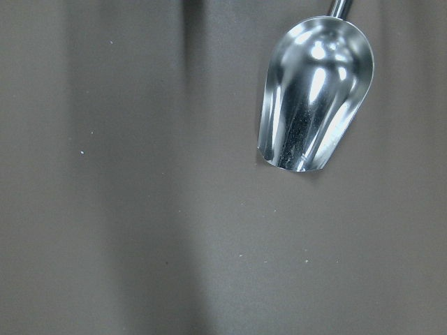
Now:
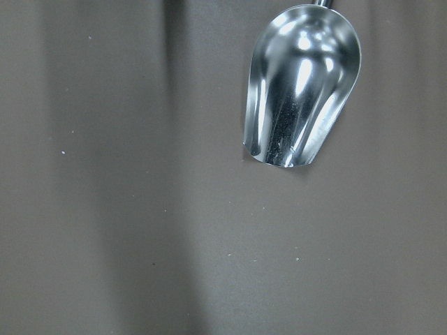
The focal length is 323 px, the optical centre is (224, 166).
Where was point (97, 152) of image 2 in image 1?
[115, 153]
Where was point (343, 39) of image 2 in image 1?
[356, 49]
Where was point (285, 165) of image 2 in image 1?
[297, 170]
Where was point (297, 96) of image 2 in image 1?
[310, 103]
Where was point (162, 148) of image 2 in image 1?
[178, 150]
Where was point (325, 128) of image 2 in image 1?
[336, 135]
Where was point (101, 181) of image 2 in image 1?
[118, 181]
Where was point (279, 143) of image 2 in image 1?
[291, 148]
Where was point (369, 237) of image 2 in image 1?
[377, 241]
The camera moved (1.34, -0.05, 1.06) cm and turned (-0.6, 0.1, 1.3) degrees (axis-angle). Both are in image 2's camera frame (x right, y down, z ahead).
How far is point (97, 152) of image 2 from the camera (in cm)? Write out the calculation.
Match in image 1: (115, 153)
Lens distortion: small
With the camera's turn undone = (115, 153) rotated by (0.6, -0.1, -1.3) degrees = (114, 152)
Shift in x = 114 - 97 = 17 px
Pixels from centre = 114 - 224 = -110 px
Depth = (focal length × move right - pixels from centre × move ahead) / shift = (323 × 1.34 - (-110) × 1.06) / 17 = (432.82 - (-116.6)) / 17 = 549.42 / 17 = 32.3 cm
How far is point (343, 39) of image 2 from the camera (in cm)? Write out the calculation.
Match in image 1: (356, 49)
Lens distortion: small
With the camera's turn undone = (356, 49) rotated by (0.6, -0.1, -1.3) degrees = (353, 42)
Shift in x = 353 - 343 = 10 px
Pixels from centre = 353 - 224 = 129 px
Depth = (focal length × move right - pixels from centre × move ahead) / shift = (323 × 1.34 - 129 × 1.06) / 10 = (432.82 - 136.74) / 10 = 296.08 / 10 = 29.6 cm
